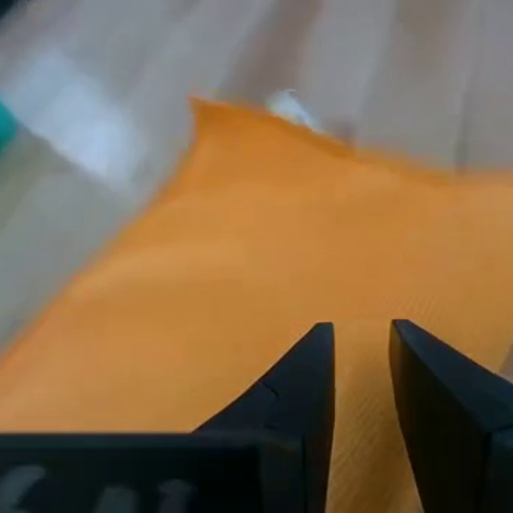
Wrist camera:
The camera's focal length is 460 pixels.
The in-plane displacement between the gripper axis and the cloth at pixel 298,232 amounts to 1.7 cm left and 0.7 cm up.
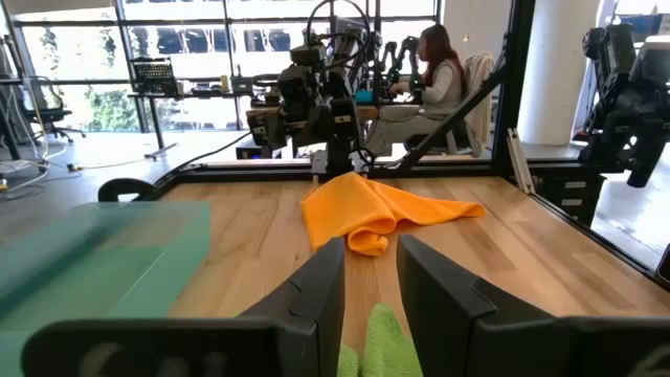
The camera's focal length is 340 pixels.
The in-plane displacement between the gripper axis and the green towel at pixel 389,357 amounts to 3.4 cm right and 17.6 cm down.
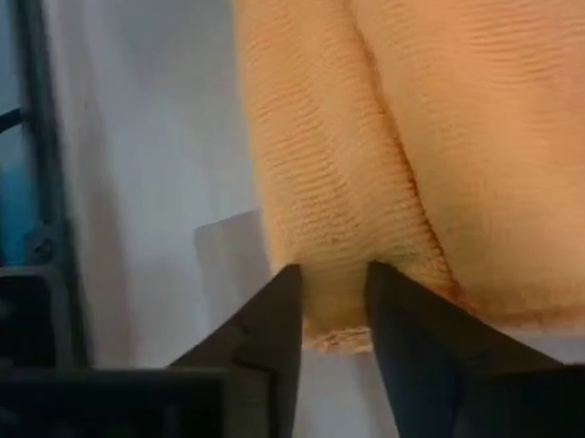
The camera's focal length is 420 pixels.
The in-plane displacement between the gripper axis and the cloth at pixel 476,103 amounts to 3.2 cm right and 4.4 cm up.
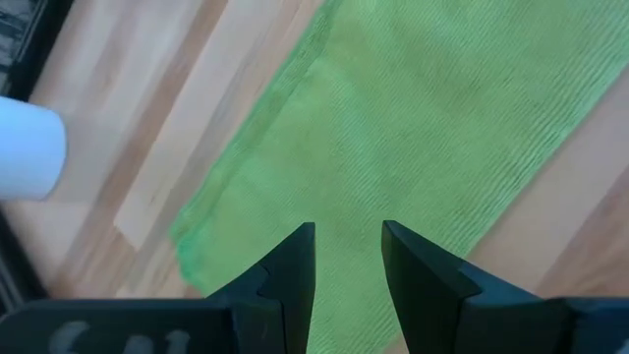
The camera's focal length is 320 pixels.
The in-plane displacement between the gripper axis and the green towel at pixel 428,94 amounts to 4.8 cm right and 4.1 cm up.
